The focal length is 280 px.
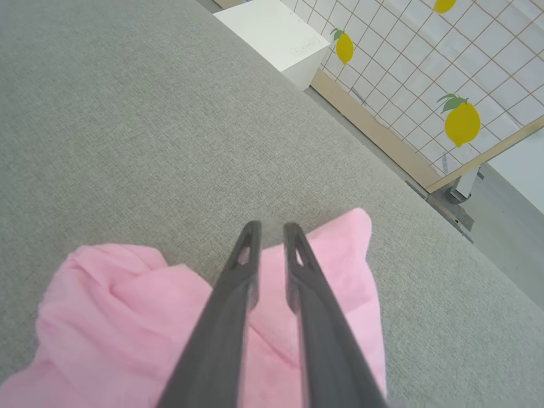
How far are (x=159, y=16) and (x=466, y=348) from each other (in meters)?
0.404

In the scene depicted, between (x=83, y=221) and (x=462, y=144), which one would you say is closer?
(x=83, y=221)

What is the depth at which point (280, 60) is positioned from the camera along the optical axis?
63.3 cm

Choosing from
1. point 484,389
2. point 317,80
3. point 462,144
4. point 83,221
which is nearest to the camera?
point 83,221

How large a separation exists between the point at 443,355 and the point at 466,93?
1.937 ft

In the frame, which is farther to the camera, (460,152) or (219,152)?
(460,152)

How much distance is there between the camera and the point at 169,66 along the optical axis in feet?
0.806

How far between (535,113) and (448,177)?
0.746 ft

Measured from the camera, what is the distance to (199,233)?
0.615ft

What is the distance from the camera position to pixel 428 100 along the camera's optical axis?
0.651 meters

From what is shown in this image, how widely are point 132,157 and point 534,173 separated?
3.196 ft

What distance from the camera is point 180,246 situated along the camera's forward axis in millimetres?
180

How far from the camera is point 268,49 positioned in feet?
2.096

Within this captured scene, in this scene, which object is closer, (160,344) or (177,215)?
(160,344)

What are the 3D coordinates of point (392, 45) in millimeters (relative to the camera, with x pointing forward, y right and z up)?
(628, 271, 357)

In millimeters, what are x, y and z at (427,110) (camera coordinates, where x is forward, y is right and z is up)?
(666, 366, 221)

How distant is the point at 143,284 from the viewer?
0.443ft

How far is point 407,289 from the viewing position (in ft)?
0.731

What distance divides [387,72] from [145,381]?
0.755 m

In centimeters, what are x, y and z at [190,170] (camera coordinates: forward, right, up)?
(20.6, -6.1, 2.5)

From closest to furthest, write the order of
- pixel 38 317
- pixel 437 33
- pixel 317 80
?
1. pixel 38 317
2. pixel 437 33
3. pixel 317 80

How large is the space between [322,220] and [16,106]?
239mm

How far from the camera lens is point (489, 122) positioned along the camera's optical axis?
59.9cm
